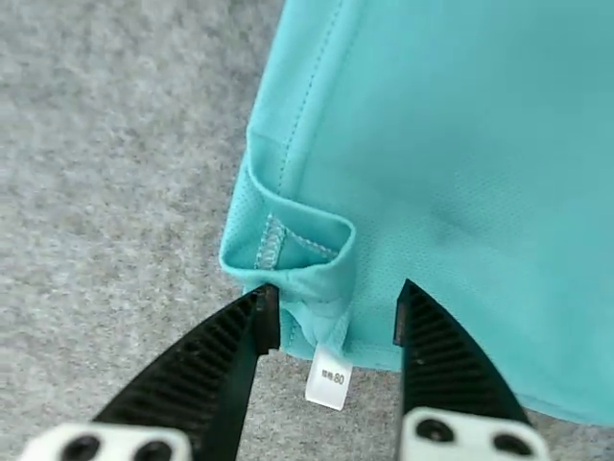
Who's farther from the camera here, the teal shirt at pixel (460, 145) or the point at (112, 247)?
the point at (112, 247)

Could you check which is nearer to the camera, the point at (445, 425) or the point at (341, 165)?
the point at (445, 425)

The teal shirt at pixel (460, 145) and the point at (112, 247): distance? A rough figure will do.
0.12 m

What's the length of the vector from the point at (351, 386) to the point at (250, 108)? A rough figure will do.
0.13 m

